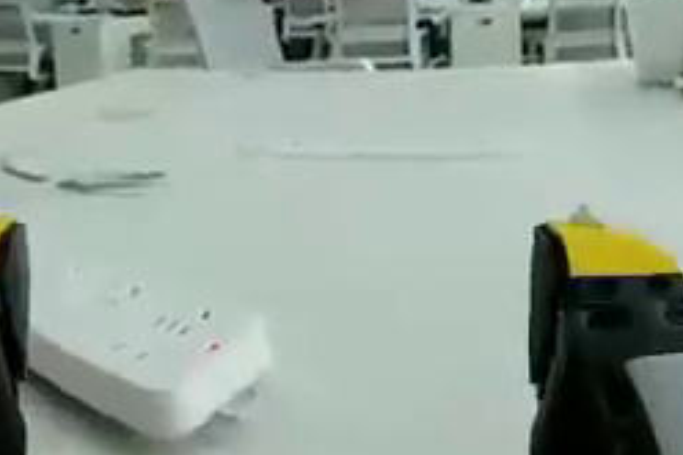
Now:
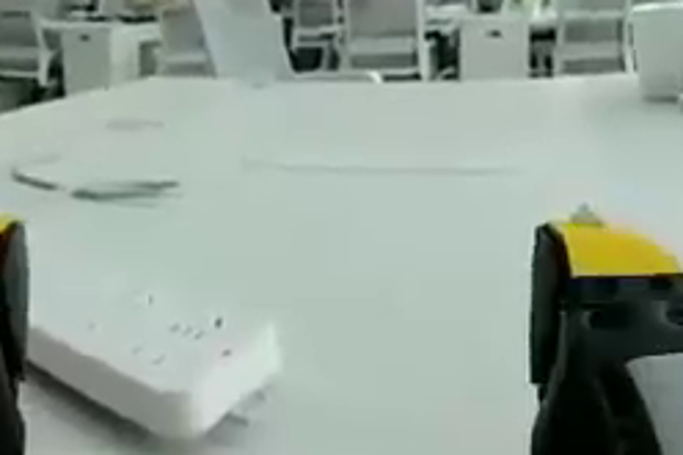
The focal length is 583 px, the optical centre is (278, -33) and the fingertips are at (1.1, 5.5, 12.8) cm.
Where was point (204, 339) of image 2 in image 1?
[191, 333]
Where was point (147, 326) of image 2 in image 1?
[130, 320]
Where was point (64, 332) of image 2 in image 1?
[51, 329]
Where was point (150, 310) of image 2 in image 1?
[133, 303]
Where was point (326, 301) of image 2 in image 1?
[318, 293]
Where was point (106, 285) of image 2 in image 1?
[91, 278]
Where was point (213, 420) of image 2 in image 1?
[201, 419]
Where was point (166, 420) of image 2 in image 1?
[151, 419]
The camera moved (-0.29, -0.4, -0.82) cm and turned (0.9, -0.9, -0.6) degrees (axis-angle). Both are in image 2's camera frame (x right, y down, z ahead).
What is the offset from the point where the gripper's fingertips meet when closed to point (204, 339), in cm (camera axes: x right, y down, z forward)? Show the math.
In image 1: (191, 333)
Lens distortion: too large to triangulate
Depth by eye ≈ 20.6 cm
Right of the camera ≈ -3.1 cm
Down from the camera ≈ 15.5 cm
From the fingertips = (right, down, depth) − fingertips = (-3.1, 15.5, 20.6) − (1.1, 5.5, 12.8) = (-4.2, 10.0, 7.8) cm
Between the fingers? no
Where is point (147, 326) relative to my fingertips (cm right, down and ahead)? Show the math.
In image 1: (130, 320)
Lens distortion: too large to triangulate
Depth by eye ≈ 21.4 cm
Right of the camera ≈ -5.7 cm
Down from the camera ≈ 15.6 cm
From the fingertips = (right, down, depth) − fingertips = (-5.7, 15.6, 21.4) − (1.1, 5.5, 12.8) = (-6.8, 10.1, 8.6) cm
Between the fingers? no
